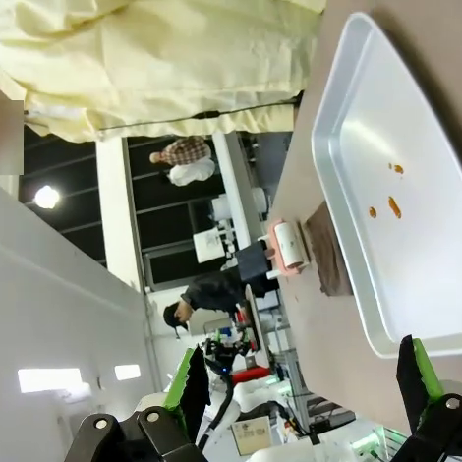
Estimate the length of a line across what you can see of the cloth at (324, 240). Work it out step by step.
Actual size: about 16.5 cm
Endpoints: (317, 209), (338, 295)
Size in the image = sqrt((338 - 317)^2 + (295 - 209)^2) = 89 px
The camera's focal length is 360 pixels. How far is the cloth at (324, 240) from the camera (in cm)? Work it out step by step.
Depth = focal length * actual size / size in the image = 360 * 16.5 / 89 = 66.7 cm
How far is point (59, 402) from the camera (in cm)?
252.6
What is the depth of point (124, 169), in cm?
649.8
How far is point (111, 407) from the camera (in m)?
3.580
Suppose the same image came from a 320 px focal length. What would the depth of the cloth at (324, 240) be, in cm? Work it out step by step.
Depth = focal length * actual size / size in the image = 320 * 16.5 / 89 = 59.3 cm
